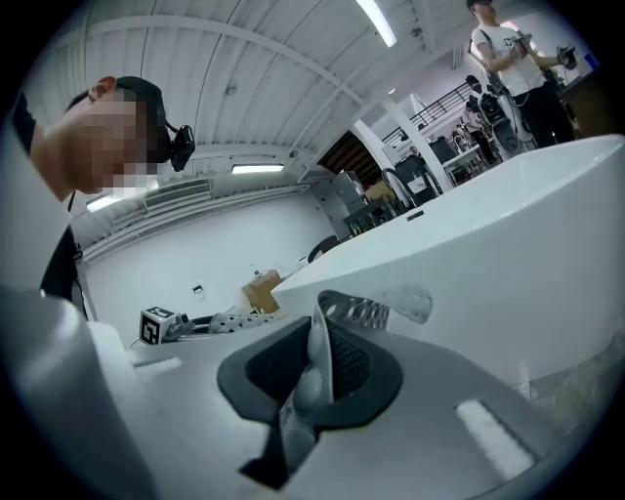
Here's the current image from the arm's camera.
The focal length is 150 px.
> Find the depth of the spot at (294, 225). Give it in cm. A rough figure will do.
400 cm
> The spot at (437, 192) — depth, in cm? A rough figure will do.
188 cm
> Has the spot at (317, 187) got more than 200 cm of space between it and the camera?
yes
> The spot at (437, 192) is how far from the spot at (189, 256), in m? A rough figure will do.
4.53 m
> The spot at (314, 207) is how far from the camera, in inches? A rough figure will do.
183 in
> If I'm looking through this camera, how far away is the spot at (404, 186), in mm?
2318 mm
